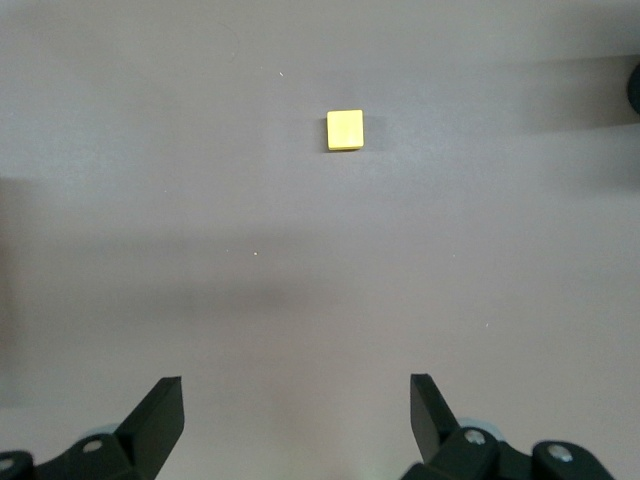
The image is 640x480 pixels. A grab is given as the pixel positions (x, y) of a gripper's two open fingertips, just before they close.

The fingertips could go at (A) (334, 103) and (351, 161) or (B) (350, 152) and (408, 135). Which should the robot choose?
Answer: A

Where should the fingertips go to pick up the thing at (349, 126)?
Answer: [[321, 133], [367, 132]]

